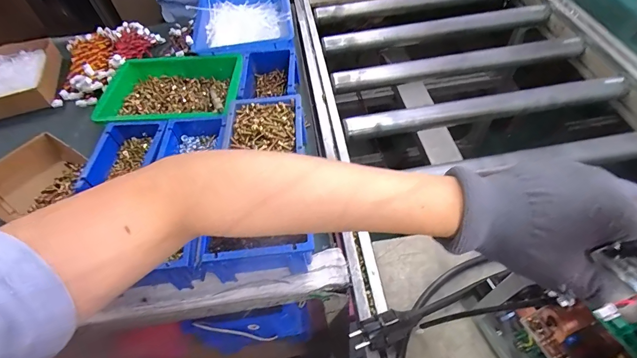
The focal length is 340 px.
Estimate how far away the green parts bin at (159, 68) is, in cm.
63.8
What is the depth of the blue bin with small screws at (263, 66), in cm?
64.8
